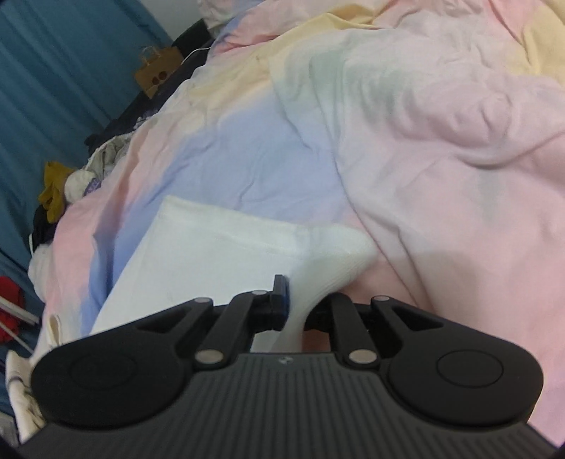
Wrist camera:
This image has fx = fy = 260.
camera range to the paper bag at column 155, row 74:
109.0 cm
distance camera to the bedspread at column 424, row 159:
16.0 cm
camera-to-point at column 245, row 84 distance:
32.9 cm
